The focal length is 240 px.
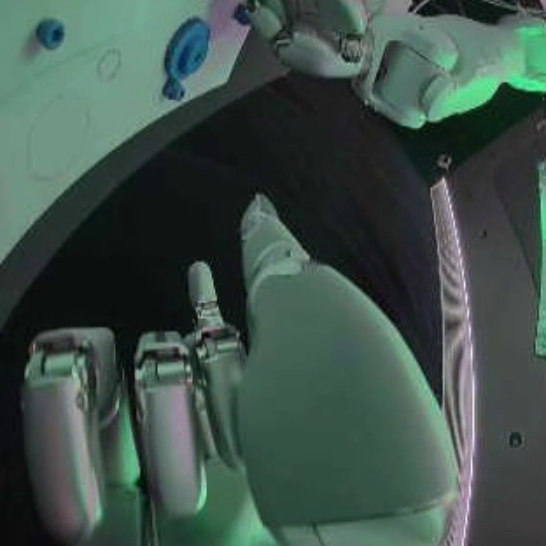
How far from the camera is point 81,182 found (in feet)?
0.677

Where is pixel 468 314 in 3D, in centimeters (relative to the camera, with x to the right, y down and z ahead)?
(137.3, 18.8, 130.5)

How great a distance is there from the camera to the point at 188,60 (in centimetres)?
20.7

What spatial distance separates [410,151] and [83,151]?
282.3 centimetres

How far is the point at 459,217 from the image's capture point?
1763mm

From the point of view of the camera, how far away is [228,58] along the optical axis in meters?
0.310

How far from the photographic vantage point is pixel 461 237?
1.651m

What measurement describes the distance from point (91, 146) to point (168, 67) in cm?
10.2

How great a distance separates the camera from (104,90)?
0.151 meters

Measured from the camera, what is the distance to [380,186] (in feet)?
4.685

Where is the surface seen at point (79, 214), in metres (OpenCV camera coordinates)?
(-0.227, -0.063, 0.221)

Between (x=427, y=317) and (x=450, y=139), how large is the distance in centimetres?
184.7

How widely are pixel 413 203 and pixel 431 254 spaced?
36.2 cm

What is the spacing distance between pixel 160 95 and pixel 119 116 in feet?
0.196

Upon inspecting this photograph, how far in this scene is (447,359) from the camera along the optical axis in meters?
1.272

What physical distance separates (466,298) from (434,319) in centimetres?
32.9

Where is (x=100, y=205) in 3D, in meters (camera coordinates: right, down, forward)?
(-0.217, -0.075, 0.249)

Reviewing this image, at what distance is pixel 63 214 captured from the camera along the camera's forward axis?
0.195 meters
